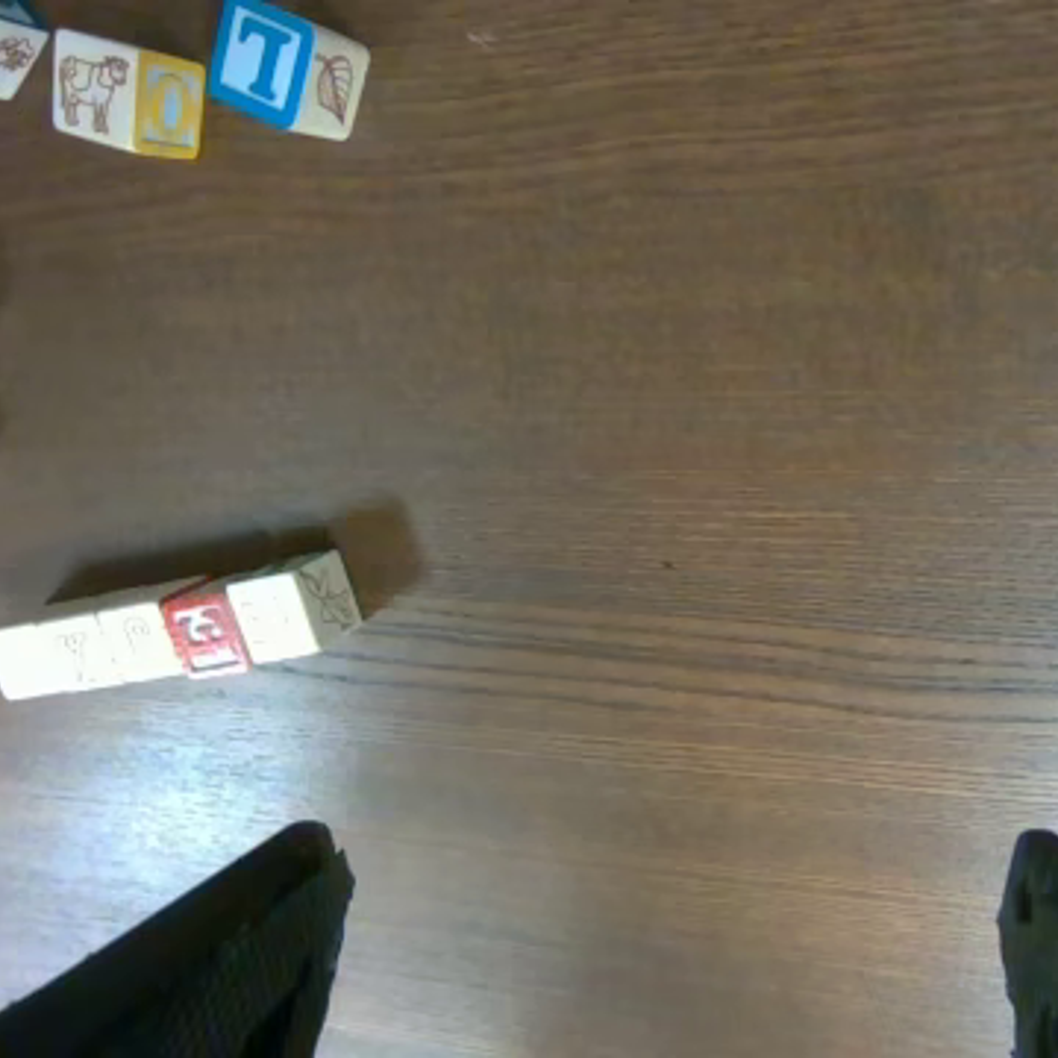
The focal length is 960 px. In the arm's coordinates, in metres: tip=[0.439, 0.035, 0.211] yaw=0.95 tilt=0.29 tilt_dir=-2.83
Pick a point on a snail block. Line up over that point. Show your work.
Snail block: at (286, 63)
Going straight down, the gripper lands at: (834, 469)
Gap right in the image ≈ -0.160 m
Gap up in the image ≈ 0.118 m
Image right, in the arm's axes = (cos(yaw), sin(yaw)) = (cos(0.95), sin(0.95)) = (0.582, 0.813)
Image up, in the arm's axes = (-sin(yaw), cos(yaw)) = (-0.813, 0.582)
Move = gap right × image right + gap up × image up = -0.160 × (0.582, 0.813) + 0.118 × (-0.813, 0.582) = (-0.189, -0.061) m
New position = tip + move = (0.439, 0.035) + (-0.189, -0.061) = (0.250, -0.026) m
Distance to move = √((-0.189)² + (-0.061)²) = 0.199 m
Lined up before the move (within 0.02 m)? 0.199 ≥ 0.02, so no
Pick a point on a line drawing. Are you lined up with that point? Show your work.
Line drawing: at (92, 77)
Going straight down, the gripper lands at: (834, 469)
Gap right in the image ≈ -0.229 m
Gap up in the image ≈ 0.118 m
Image right, in the arm's axes = (cos(yaw), sin(yaw)) = (cos(0.95), sin(0.95)) = (0.582, 0.813)
Image up, in the arm's axes = (-sin(yaw), cos(yaw)) = (-0.813, 0.582)
Move = gap right × image right + gap up × image up = -0.229 × (0.582, 0.813) + 0.118 × (-0.813, 0.582) = (-0.229, -0.118) m
New position = tip + move = (0.439, 0.035) + (-0.229, -0.118) = (0.210, -0.083) m
Distance to move = √((-0.229)² + (-0.118)²) = 0.258 m
Lined up (within 0.02 m)? 0.258 ≥ 0.02, so no
